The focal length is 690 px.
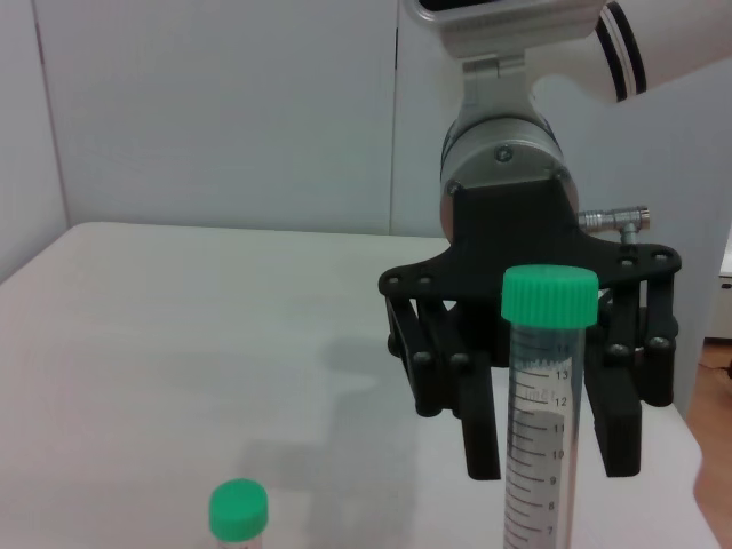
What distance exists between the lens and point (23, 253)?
740mm

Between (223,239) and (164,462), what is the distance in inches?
15.72

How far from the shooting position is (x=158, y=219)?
0.84 metres

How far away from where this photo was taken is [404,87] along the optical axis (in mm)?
772

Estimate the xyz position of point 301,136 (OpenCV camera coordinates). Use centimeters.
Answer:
(-6.5, -16.2, 79.7)

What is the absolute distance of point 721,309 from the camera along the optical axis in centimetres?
209.7

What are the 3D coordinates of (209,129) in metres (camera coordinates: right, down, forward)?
(-0.169, -0.169, 0.796)

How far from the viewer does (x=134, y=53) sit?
761 mm

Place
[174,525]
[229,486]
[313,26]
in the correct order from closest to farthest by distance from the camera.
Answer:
[229,486] → [174,525] → [313,26]

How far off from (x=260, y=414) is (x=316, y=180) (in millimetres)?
383

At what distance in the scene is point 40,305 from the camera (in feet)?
2.11

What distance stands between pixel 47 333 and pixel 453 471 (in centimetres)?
36.5

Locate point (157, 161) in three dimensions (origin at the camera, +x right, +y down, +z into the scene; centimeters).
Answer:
(-23.4, -13.5, 81.4)

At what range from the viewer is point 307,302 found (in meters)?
0.68

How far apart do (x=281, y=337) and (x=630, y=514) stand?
0.31 meters

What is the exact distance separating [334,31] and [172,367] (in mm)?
405

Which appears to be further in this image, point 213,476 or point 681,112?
point 681,112

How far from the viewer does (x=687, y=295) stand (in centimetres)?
84.8

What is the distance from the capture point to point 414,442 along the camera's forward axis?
0.48m

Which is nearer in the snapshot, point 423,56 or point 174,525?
point 174,525

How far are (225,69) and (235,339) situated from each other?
1.077ft

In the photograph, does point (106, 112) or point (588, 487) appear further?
point (106, 112)

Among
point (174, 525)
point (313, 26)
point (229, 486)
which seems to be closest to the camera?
point (229, 486)
